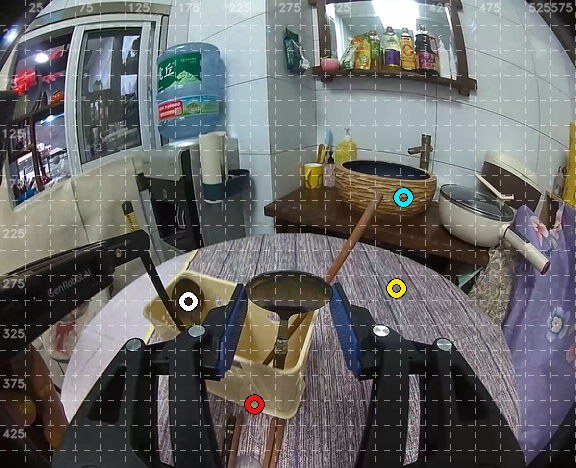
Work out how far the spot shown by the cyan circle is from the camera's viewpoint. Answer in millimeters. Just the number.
582
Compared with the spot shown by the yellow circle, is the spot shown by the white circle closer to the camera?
yep
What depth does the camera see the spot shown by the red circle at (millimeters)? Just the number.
197
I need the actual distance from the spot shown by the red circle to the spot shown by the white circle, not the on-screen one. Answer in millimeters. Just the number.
143
